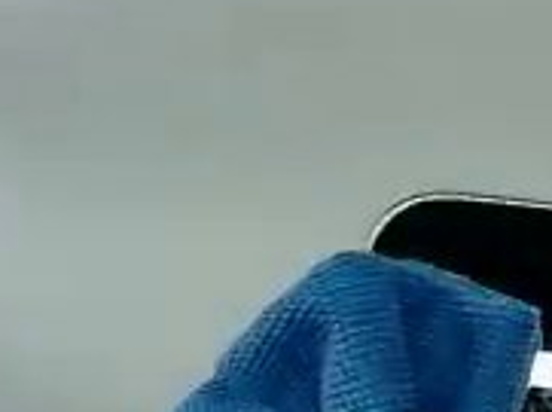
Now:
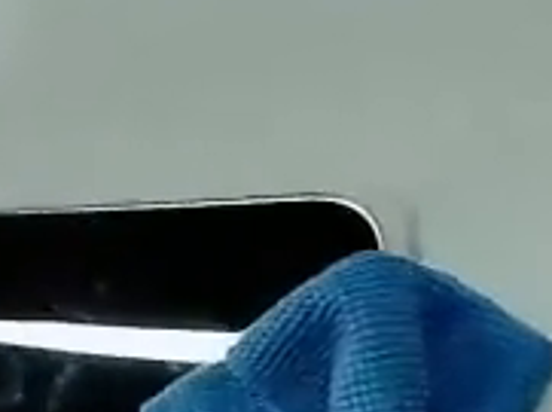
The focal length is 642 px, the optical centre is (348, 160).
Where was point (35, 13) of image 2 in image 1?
out of view
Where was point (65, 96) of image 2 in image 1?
out of view
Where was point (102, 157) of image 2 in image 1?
out of view
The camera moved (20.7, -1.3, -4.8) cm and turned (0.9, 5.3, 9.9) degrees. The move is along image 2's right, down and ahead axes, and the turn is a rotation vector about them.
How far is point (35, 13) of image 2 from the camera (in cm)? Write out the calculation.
Same point in image 1: out of view, so can't triangulate
Estimated depth ≈ 23.1 cm
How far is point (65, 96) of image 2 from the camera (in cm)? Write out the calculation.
Same point in image 1: out of view, so can't triangulate
Estimated depth ≈ 20.3 cm
